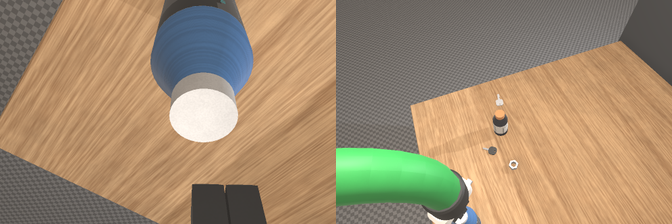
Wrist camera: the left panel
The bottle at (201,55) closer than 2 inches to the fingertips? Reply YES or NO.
NO
